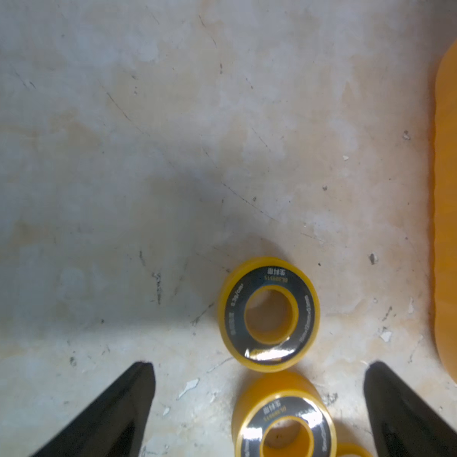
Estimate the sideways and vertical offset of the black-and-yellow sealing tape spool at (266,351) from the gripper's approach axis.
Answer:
Shift 0.001 m to the right and 0.025 m down.
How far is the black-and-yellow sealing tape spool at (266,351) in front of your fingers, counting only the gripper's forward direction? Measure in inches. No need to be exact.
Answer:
Approximately 1 inch.
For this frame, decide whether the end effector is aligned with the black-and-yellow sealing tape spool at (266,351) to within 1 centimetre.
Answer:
no
